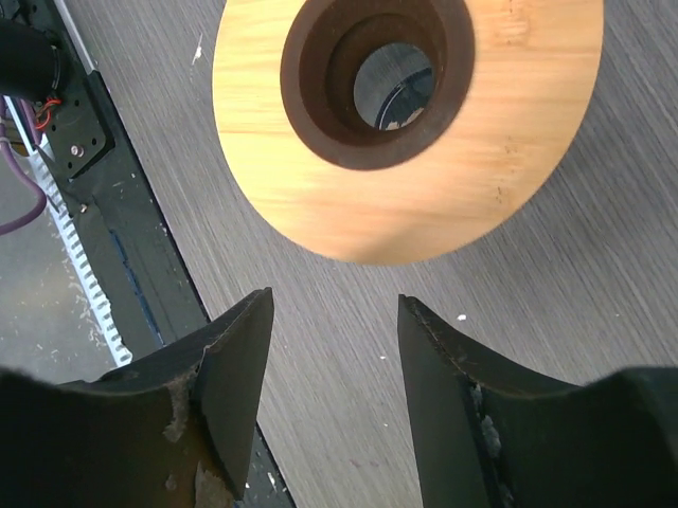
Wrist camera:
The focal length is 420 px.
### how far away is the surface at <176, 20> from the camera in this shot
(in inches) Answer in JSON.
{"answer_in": 12.7}

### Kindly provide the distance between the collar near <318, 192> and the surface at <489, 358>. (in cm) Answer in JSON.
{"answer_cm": 7.3}

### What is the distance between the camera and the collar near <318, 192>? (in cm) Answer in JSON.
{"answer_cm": 13.4}

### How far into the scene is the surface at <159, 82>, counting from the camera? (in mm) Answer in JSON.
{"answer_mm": 337}

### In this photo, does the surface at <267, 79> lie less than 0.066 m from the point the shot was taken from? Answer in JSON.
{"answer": false}

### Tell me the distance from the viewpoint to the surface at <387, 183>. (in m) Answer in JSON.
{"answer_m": 0.124}

